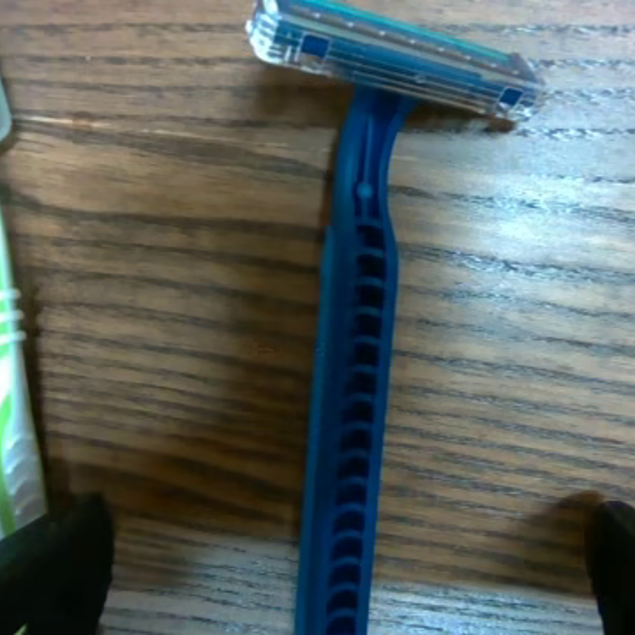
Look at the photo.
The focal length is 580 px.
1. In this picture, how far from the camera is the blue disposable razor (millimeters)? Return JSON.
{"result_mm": 75}
